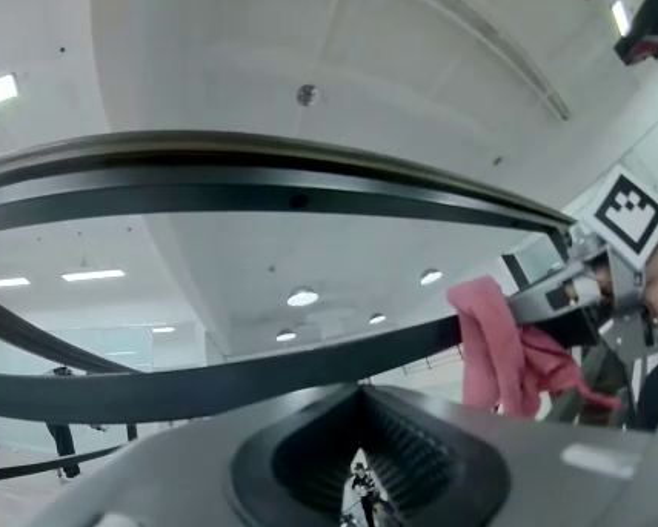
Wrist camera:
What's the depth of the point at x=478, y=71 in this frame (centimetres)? 190.4 centimetres
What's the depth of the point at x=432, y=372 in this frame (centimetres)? 602.5 centimetres
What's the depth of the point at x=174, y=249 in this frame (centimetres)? 194.2 centimetres
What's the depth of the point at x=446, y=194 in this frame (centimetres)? 31.9 centimetres
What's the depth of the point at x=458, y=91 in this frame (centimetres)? 209.5 centimetres
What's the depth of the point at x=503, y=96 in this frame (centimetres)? 214.1 centimetres
